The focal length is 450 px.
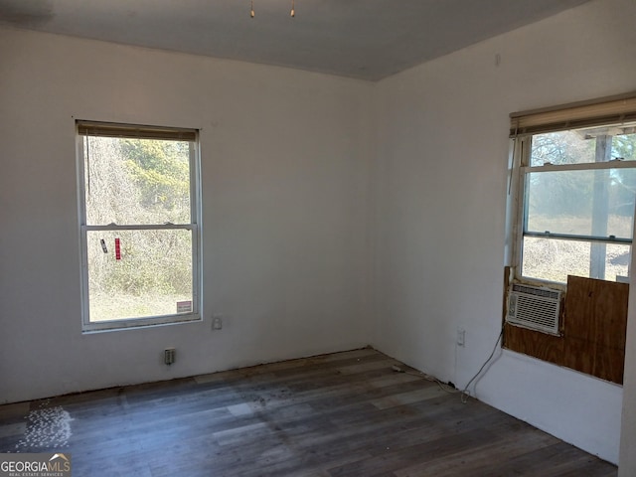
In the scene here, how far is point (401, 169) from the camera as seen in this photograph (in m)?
4.18

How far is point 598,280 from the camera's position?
8.75ft

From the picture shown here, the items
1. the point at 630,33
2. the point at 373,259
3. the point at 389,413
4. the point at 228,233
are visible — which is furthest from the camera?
the point at 373,259

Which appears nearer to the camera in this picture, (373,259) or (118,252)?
(118,252)

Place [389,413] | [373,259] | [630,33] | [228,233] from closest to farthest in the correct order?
1. [630,33]
2. [389,413]
3. [228,233]
4. [373,259]

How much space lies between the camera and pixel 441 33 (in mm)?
3164

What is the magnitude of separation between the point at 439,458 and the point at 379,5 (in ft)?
8.94

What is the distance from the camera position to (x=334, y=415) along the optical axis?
3143 millimetres

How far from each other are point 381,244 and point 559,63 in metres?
2.23

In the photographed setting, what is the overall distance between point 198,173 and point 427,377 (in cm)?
262

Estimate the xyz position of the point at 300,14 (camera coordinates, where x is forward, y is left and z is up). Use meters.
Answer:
(2.87, 0.11, 1.43)

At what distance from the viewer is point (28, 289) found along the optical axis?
3.28m

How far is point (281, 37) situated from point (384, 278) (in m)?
2.40

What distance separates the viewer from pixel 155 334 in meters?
3.68

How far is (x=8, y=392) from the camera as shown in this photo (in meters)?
3.24

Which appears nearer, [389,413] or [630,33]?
[630,33]

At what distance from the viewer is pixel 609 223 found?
2648 millimetres

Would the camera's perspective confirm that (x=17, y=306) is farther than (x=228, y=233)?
No

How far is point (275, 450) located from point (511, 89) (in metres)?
2.83

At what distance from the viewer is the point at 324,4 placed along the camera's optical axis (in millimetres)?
2713

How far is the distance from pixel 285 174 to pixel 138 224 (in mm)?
1340

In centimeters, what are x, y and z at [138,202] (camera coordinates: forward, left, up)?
(362, 145, 29)

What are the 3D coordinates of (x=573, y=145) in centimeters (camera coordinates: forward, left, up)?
(281, -160, 58)
